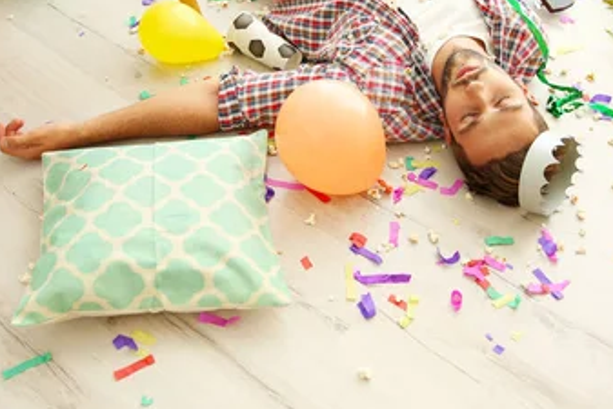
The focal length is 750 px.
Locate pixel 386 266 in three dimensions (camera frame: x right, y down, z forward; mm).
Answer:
(143, 109, 1344)

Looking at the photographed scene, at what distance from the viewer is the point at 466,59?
1406mm

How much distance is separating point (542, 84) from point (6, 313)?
3.87 feet

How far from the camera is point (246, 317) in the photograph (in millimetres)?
1284

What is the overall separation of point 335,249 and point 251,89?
1.19ft

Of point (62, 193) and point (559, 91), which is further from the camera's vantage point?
point (559, 91)

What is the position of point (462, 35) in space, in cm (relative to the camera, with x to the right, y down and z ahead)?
(32, -35, 150)

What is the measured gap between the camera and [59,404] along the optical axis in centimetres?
119

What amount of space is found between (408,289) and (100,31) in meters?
1.00

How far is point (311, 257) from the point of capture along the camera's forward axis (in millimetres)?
1358

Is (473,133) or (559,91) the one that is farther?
(559,91)

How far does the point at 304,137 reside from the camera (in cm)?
129

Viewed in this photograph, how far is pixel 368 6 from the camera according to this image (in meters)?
1.55

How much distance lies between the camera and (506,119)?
132cm

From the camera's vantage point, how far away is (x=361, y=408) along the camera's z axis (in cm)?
118

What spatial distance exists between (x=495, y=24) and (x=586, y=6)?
44 cm

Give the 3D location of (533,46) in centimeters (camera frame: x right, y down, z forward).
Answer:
(48, -34, 155)

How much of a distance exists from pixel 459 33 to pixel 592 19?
20.4 inches

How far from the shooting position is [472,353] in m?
1.24

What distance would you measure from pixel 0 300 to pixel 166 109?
1.51ft
